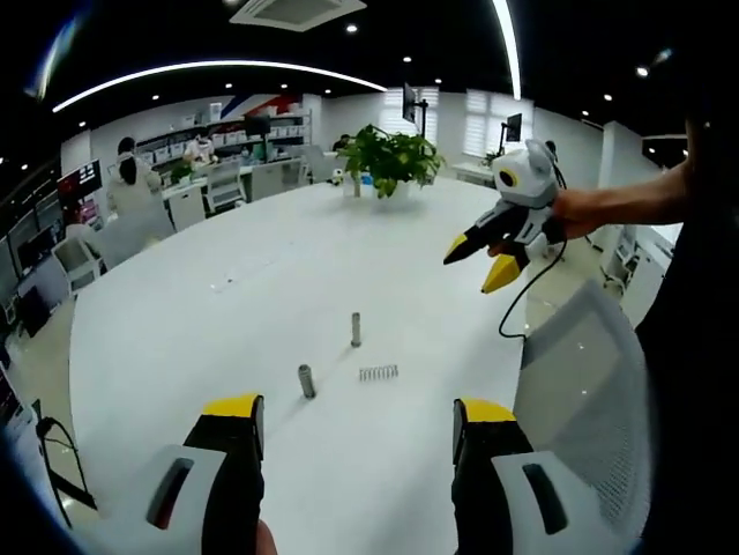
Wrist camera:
Compute the depth of point (x=411, y=302) in camera coordinates.
I'd estimate 44.7 cm.

Judging from the image, how far is point (x=456, y=217) from point (x=292, y=95)?
Looks like 684.3 cm.

From where this photo was taken, how far away is point (x=225, y=227)?
Somewhere near 80.5 cm.

depth of point (x=456, y=217)
Around 88.7 cm.

Estimate how far point (x=416, y=396) lies from point (x=411, y=302) in the physical scene.
Around 19.7 cm.

For this image, determine the depth of point (x=416, y=396).
Approximately 28.6 cm.

